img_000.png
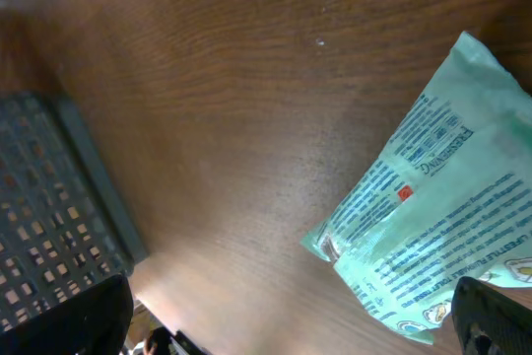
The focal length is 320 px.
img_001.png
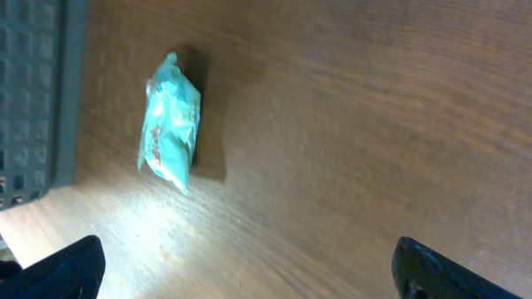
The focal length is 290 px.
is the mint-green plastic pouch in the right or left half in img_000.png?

right

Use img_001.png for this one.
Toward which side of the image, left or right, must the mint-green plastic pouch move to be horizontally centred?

right

